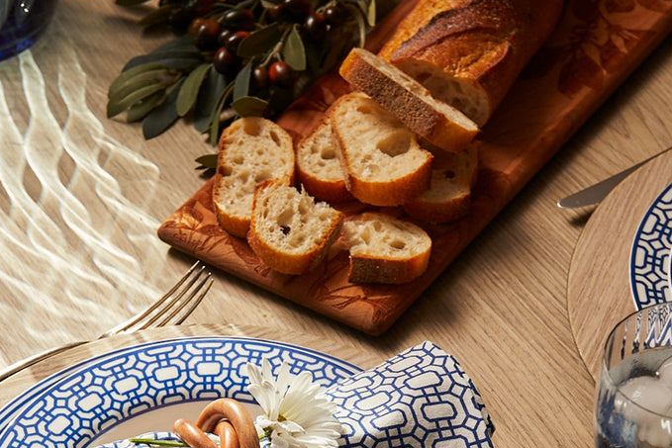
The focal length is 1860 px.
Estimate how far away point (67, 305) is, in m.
1.06
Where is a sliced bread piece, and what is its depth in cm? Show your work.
Position in the image: (409, 101)
Opposite edges: (344, 57), (469, 142)
Size in the image = sqrt((469 - 344)**2 + (142 - 57)**2) = 151 px
Physical size ~ 9.0 cm
Depth = focal length * physical size / size in the image = 1860 * 9.0 / 151 = 110.9 cm
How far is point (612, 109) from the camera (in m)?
1.21
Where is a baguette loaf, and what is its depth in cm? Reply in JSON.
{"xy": [493, 4], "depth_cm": 118.1}
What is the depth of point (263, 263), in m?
1.07
